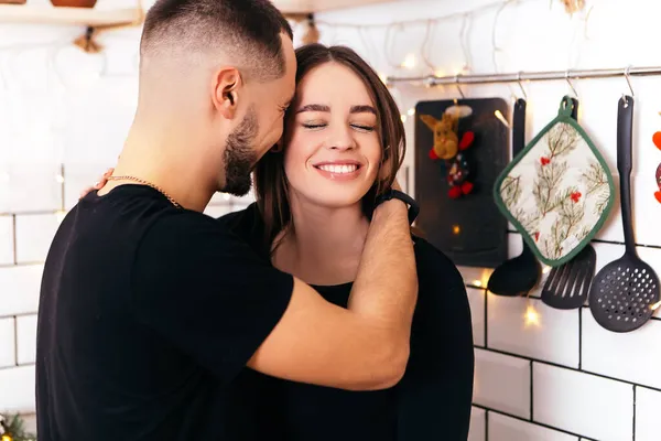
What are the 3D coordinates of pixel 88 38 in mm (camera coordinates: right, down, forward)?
(-532, -401, 1742)

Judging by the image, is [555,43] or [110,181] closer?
[110,181]

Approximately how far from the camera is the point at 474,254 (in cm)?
150

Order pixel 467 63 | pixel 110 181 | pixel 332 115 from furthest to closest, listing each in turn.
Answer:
pixel 467 63 → pixel 332 115 → pixel 110 181

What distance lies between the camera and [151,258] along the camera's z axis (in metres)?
0.89

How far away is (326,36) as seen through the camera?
5.84ft

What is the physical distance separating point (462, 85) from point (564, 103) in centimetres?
24

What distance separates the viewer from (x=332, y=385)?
3.18 feet

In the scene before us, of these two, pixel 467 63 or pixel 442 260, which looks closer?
pixel 442 260

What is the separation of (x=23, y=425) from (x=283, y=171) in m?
0.84

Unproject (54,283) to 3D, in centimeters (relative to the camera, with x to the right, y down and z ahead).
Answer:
(-37, 8, 105)

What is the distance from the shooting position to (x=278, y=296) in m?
0.92

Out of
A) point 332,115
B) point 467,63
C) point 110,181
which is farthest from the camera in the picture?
point 467,63

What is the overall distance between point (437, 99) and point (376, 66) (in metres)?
0.20

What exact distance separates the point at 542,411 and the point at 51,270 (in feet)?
2.90

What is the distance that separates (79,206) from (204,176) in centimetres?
16

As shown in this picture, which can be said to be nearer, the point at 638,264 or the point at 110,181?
the point at 110,181

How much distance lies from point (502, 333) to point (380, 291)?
56 cm

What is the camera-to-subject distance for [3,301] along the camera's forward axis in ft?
5.53

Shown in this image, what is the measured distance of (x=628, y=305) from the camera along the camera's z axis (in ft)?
4.09

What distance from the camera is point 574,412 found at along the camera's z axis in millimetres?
1375

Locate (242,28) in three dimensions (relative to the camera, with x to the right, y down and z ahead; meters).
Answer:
(-0.11, -0.25, 1.04)

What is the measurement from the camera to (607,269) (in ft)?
4.19
